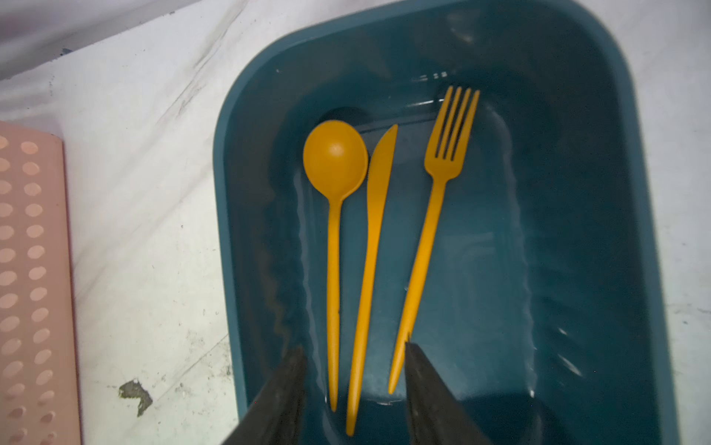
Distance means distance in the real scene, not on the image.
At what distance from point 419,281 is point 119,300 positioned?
0.774 feet

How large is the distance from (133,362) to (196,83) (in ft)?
0.694

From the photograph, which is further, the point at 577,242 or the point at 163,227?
the point at 163,227

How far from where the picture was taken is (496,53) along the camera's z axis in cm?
11.7

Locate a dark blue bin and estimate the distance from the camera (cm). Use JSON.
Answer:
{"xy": [577, 193], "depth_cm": 10.9}

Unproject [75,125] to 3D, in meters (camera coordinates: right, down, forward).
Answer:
(-0.228, -0.070, 0.207)

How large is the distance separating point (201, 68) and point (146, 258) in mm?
144

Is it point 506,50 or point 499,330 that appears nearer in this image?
point 506,50

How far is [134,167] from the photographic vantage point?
19.8cm

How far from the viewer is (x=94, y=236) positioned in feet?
0.674

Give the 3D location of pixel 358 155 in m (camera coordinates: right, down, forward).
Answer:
(0.005, -0.034, 0.151)

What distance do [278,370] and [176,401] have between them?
184mm

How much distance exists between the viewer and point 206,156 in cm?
18.8

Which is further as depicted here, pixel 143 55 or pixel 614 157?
pixel 143 55

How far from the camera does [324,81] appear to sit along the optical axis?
0.439ft

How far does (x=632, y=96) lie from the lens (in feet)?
0.283

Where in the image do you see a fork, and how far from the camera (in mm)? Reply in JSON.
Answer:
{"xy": [434, 215], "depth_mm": 151}

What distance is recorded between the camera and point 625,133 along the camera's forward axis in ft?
0.286

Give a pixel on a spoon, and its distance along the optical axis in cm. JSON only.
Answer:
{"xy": [334, 154], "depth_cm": 14.8}

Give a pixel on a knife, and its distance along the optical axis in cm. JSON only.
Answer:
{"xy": [375, 231], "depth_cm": 16.1}

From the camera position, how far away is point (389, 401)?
0.161 m
